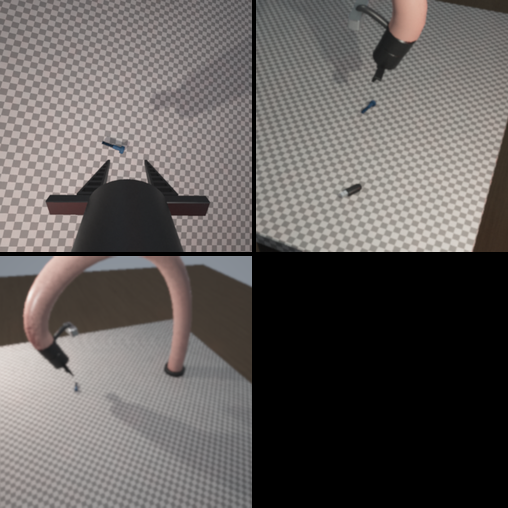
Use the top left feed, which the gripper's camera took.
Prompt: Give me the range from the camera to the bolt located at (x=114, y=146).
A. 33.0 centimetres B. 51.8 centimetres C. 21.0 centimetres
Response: C. 21.0 centimetres

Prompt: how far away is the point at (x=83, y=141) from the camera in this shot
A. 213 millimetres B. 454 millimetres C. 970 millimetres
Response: A. 213 millimetres

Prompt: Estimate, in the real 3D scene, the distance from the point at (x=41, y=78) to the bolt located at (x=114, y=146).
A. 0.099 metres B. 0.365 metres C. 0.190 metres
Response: C. 0.190 metres

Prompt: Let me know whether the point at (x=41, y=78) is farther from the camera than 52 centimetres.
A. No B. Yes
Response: A. No

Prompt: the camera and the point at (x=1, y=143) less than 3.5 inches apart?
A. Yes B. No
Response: B. No

